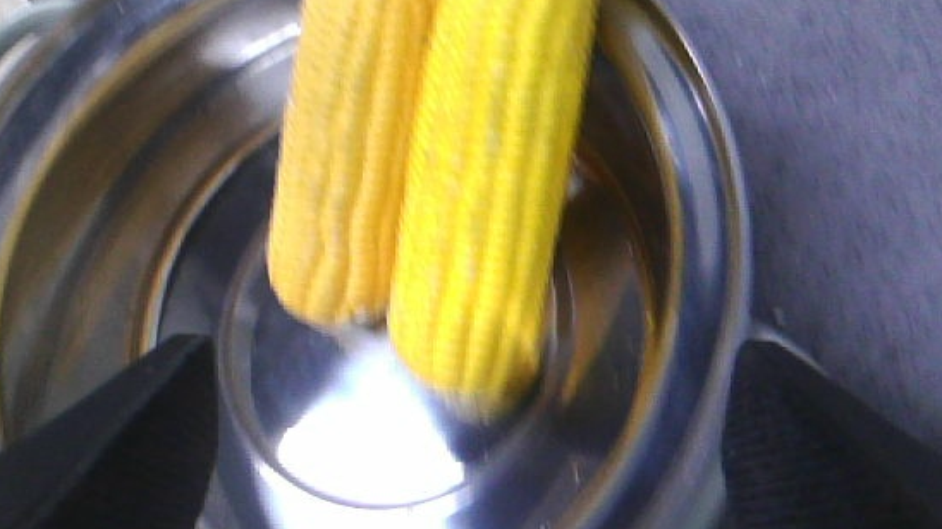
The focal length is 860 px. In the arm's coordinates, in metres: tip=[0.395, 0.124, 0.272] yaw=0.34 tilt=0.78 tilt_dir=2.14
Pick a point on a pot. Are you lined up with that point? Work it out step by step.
Pot: pixel (98, 232)
Where the gripper would land if lowered vertically: (600, 491)
Offset right in the picture ≈ -0.162 m
Offset up in the picture ≈ 0.081 m
Picture right, in the arm's axes = (cos(yaw), sin(yaw)) = (cos(0.34), sin(0.34)) = (0.943, 0.333)
Picture up, in the arm's axes = (-sin(yaw), cos(yaw)) = (-0.333, 0.943)
Move = offset right * picture right + offset up * picture up = -0.162 * (0.943, 0.333) + 0.081 * (-0.333, 0.943) = (-0.180, 0.022) m
Goal = tip + move = (0.395, 0.124) + (-0.180, 0.022) = (0.215, 0.146) m
Distance to move = sqrt((-0.180)^2 + 0.022^2) = 0.181 m
Lined up (within 0.02 m)? 0.181 >= 0.02, so no
